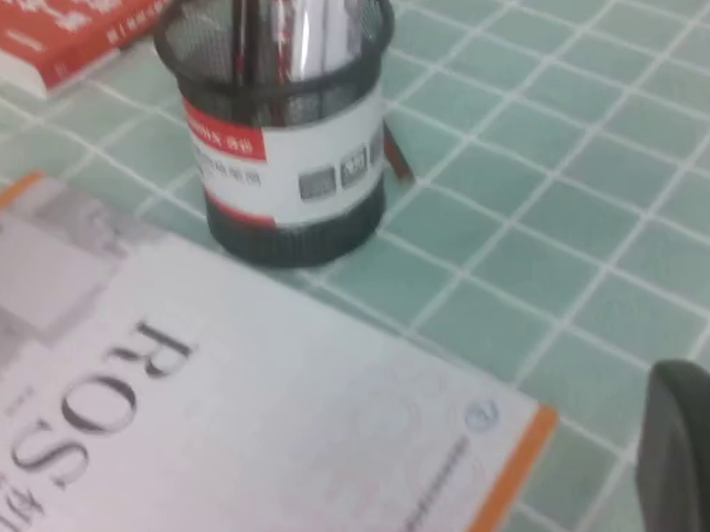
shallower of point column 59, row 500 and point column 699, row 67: point column 59, row 500
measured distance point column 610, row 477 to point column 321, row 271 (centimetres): 14.5
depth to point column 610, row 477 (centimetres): 29.7
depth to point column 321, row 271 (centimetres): 36.9
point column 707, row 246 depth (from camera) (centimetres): 37.0
